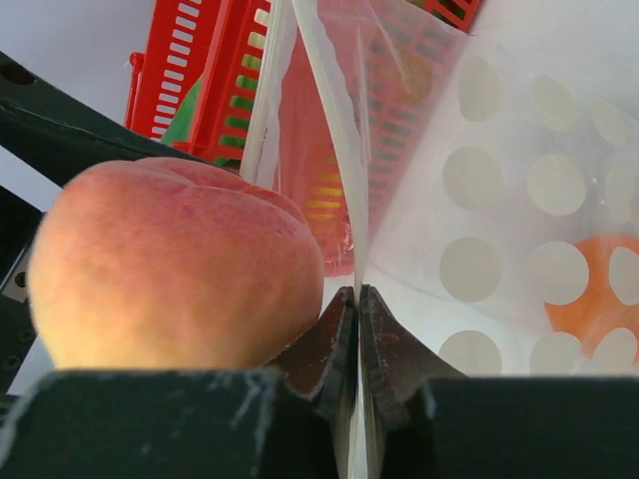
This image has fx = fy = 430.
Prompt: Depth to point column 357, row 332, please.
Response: It's 11.0 centimetres away.

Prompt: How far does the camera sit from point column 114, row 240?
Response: Around 9.2 centimetres.

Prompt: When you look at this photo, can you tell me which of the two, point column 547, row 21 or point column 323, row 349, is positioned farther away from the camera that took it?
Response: Point column 547, row 21 lies farther out.

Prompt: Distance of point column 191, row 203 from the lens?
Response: The camera is 10.1 centimetres from point column 191, row 203.

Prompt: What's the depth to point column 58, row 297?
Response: 9.3 centimetres, roughly.

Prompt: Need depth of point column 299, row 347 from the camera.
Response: Its depth is about 9.1 centimetres.

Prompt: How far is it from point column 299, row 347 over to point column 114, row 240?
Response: Best guess: 4.4 centimetres.

